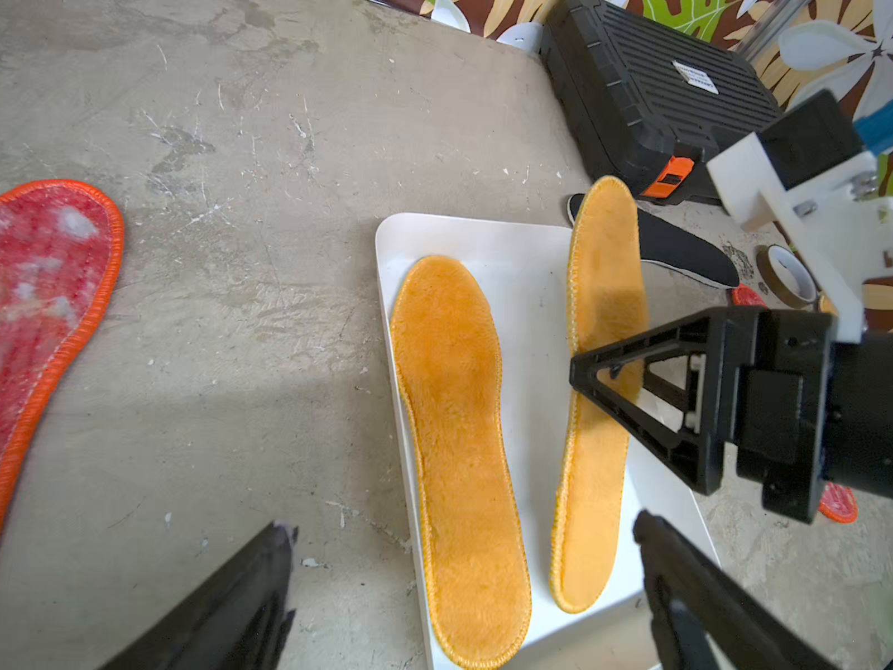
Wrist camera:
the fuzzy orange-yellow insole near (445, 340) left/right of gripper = left
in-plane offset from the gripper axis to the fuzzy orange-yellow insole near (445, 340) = 0.02 m to the left, 0.03 m down
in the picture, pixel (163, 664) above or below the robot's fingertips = below
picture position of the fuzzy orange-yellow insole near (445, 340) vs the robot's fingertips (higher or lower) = higher
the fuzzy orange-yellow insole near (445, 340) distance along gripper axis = 0.16 m
